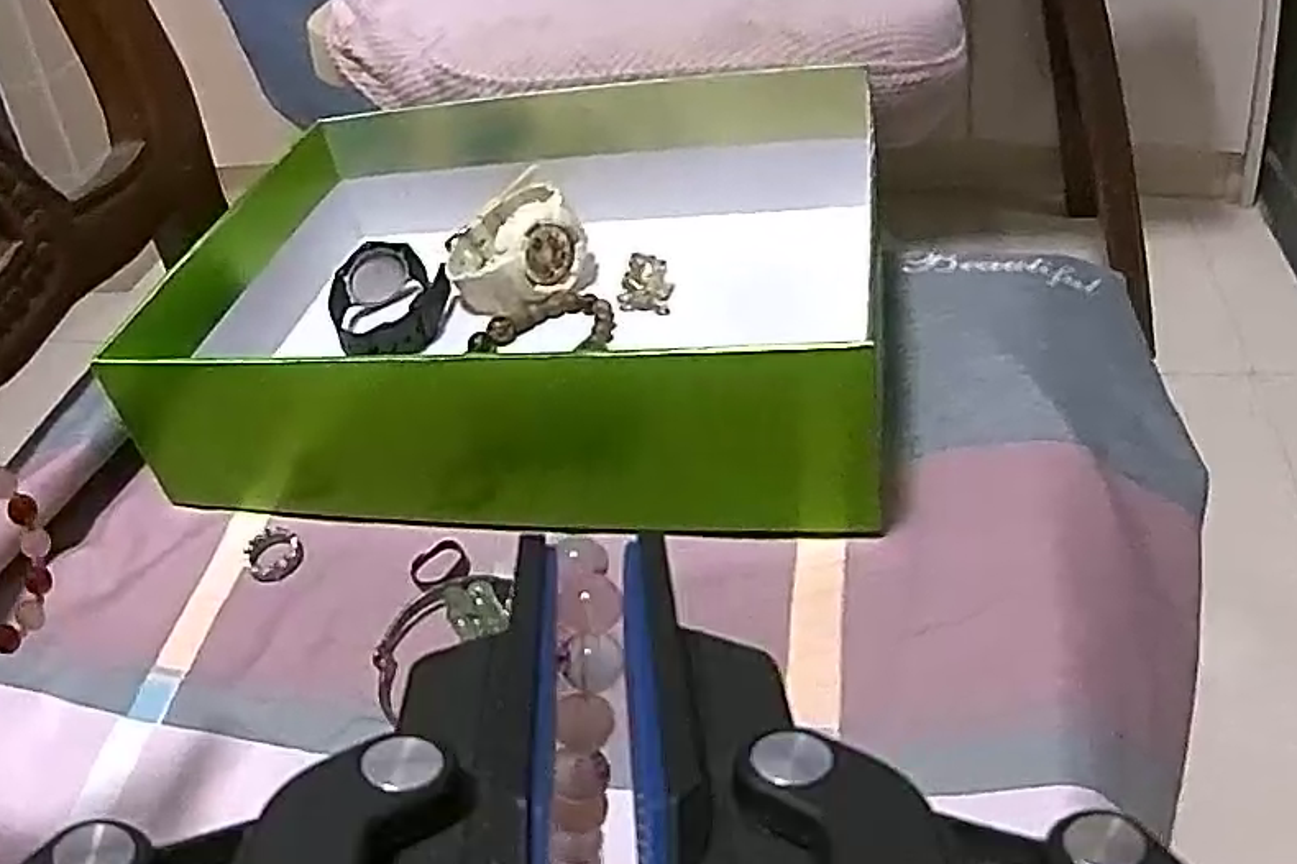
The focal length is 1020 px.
greater camera distance (the black watch, the green box): The black watch.
line length the green box @ <760, 432> to the black watch @ <386, 306>: 226 mm.
the green box width: 293 mm.
